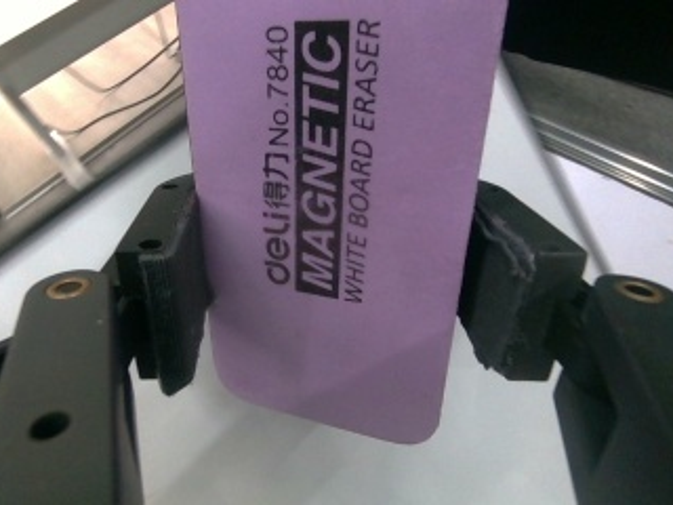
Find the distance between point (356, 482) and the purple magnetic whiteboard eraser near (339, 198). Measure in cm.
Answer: about 25.9 cm
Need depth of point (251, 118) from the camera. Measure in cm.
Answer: about 8.6 cm
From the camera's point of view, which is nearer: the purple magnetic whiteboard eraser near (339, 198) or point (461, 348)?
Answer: the purple magnetic whiteboard eraser near (339, 198)
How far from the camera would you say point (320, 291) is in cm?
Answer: about 9.7 cm
